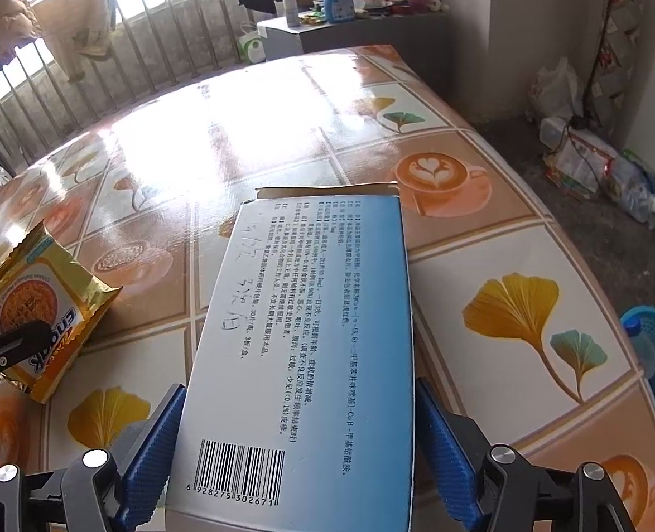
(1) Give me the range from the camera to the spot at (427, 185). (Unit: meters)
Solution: I'd say 0.185m.
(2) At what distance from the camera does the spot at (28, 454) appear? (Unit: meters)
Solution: Looks like 0.105m.
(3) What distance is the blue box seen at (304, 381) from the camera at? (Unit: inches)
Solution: It's about 3.7in away.
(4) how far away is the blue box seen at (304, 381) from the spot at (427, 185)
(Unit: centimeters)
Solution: Straight line: 13.6cm.
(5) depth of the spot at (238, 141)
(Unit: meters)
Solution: Somewhere near 0.244m.
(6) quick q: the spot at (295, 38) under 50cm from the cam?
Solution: No
